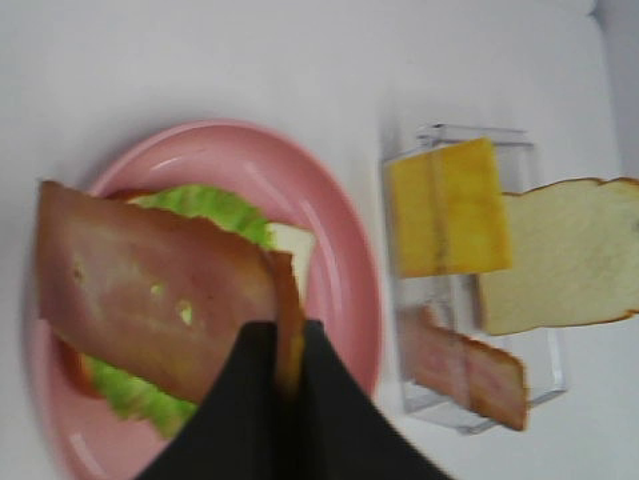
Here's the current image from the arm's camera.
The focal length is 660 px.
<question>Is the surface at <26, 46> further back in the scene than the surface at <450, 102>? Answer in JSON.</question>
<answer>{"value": false}</answer>
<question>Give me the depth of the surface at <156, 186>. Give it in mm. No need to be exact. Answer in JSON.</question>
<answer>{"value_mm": 329}</answer>
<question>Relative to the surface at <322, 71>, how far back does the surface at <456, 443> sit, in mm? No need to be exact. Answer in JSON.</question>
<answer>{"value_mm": 67}</answer>
